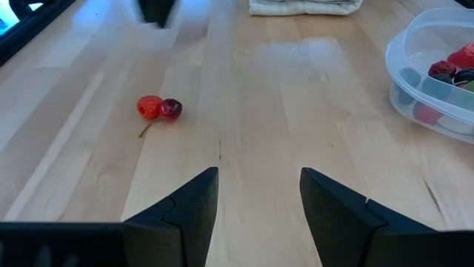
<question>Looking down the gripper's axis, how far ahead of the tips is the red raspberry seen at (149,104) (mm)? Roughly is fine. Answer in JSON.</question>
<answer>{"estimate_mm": 139}</answer>
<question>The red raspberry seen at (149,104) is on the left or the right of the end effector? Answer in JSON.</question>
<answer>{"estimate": "left"}</answer>
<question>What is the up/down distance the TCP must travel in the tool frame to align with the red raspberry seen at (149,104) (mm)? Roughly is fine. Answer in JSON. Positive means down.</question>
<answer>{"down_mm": -4}</answer>
